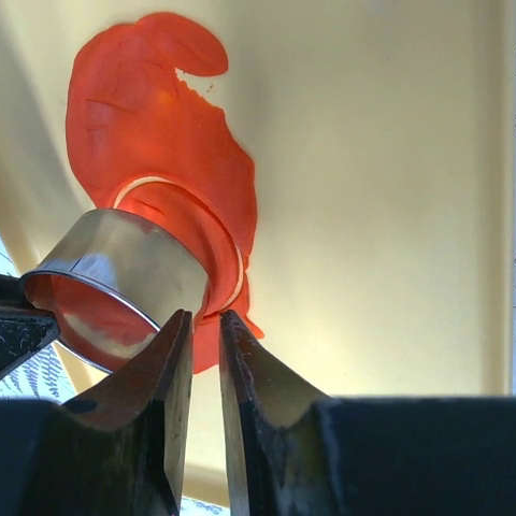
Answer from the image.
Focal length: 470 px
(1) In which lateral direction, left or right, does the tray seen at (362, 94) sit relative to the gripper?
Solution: It's right for the tray seen at (362, 94).
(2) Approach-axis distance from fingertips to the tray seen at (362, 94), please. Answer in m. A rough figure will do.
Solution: Roughly 0.05 meters.
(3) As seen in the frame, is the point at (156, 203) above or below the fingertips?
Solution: In the frame, the point at (156, 203) is above the fingertips.
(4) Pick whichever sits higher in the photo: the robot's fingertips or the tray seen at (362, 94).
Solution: The tray seen at (362, 94) is higher in the photo.
